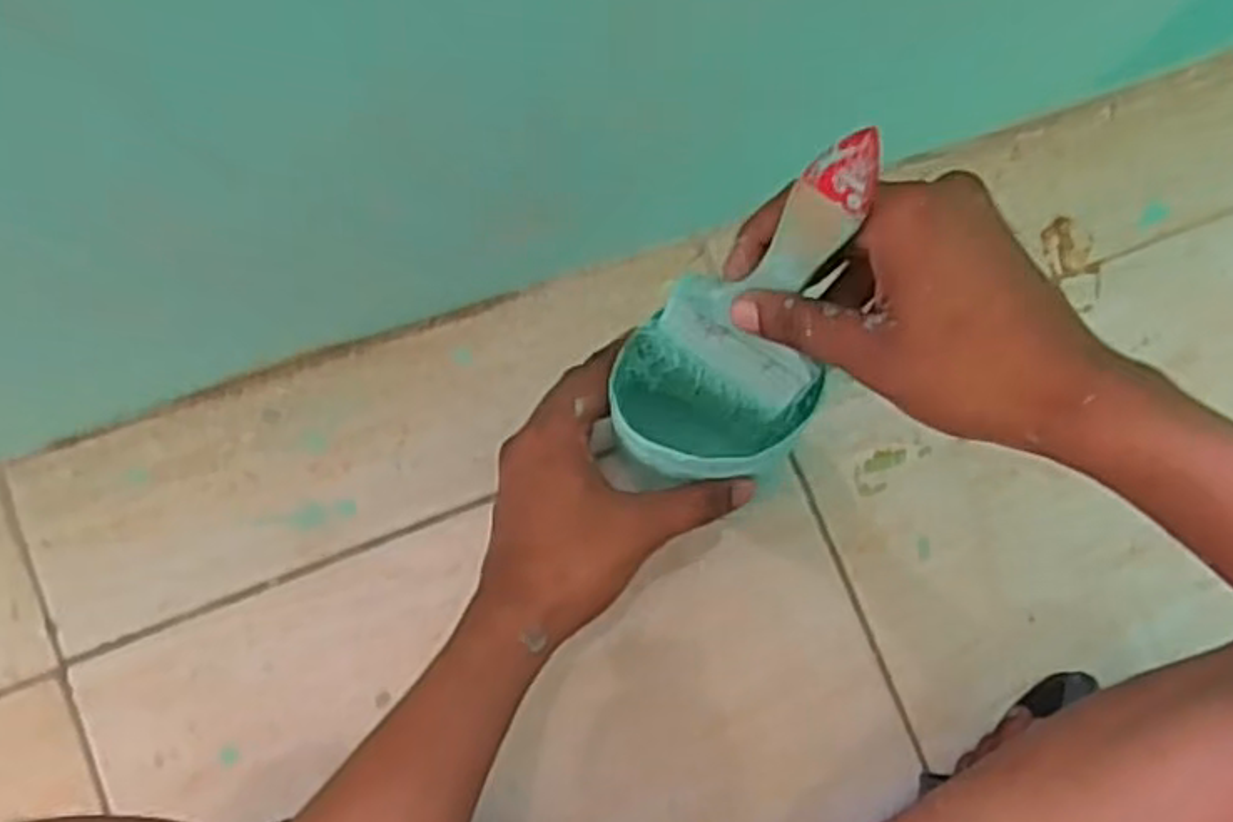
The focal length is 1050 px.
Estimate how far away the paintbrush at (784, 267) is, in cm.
39.3
